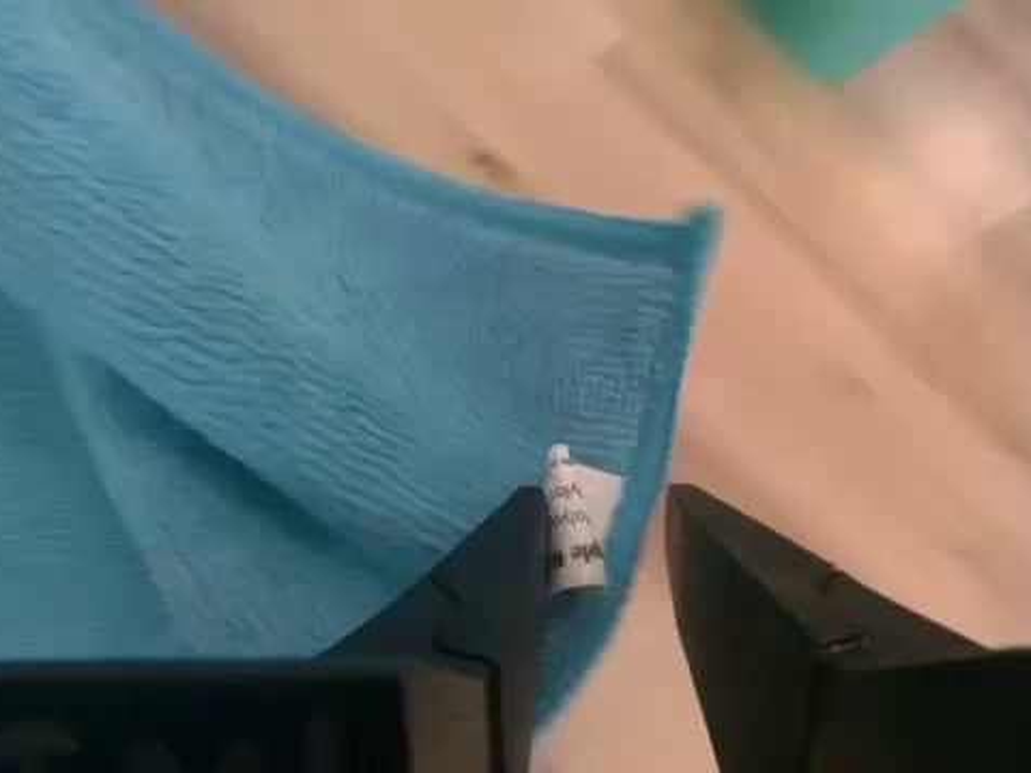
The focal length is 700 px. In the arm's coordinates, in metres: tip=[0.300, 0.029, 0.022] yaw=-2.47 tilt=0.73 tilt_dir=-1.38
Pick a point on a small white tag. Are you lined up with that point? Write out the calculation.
Small white tag: at (578, 522)
Going straight down, the gripper lands at: (601, 508)
Gap right in the image ~ -0.004 m
Gap up in the image ~ -0.002 m
Image right, in the arm's axes = (cos(yaw), sin(yaw)) = (cos(-2.47), sin(-2.47)) = (-0.783, -0.622)
Image up, in the arm's axes = (-sin(yaw), cos(yaw)) = (0.622, -0.783)
Move = gap right * image right + gap up * image up = -0.004 * (-0.783, -0.622) + (-0.002) * (0.622, -0.783) = (0.002, 0.004) m
New position = tip + move = (0.300, 0.029) + (0.002, 0.004) = (0.302, 0.033) m
Distance to move = sqrt(0.002**2 + 0.004**2) = 0.004 m
Lined up (within 0.02 m)? 0.004 < 0.02, so yes
